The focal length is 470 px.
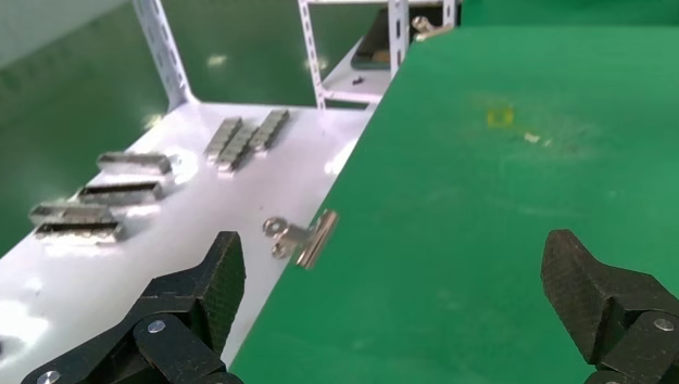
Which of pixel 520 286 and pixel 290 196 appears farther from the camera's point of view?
pixel 290 196

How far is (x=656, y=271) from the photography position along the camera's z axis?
367mm

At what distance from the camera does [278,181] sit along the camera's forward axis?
70.5cm

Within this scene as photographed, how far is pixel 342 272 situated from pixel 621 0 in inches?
43.28

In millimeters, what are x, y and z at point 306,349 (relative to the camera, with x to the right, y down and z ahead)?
(-24, 120, 354)

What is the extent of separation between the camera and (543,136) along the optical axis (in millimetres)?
531

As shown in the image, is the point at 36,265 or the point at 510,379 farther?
the point at 36,265

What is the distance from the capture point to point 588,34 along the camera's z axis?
0.73 metres

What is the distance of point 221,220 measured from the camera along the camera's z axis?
2.121 feet

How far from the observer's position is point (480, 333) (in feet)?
1.13

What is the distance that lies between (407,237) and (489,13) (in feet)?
3.32

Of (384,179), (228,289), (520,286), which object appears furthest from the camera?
(384,179)

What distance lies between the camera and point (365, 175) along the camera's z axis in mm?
516

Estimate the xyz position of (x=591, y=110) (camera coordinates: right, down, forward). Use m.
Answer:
(0.304, -0.099, 0.560)

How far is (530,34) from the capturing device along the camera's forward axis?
75.9cm

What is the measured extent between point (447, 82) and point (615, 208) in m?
0.30

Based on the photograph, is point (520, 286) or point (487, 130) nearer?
point (520, 286)

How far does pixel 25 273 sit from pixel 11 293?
31 millimetres

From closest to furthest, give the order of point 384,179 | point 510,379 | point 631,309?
1. point 631,309
2. point 510,379
3. point 384,179

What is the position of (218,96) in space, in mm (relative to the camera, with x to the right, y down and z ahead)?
(-558, -445, 2244)

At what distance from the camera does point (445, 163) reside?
51.3 cm

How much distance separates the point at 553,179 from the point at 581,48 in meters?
0.33

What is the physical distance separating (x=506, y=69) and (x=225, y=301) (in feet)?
2.07
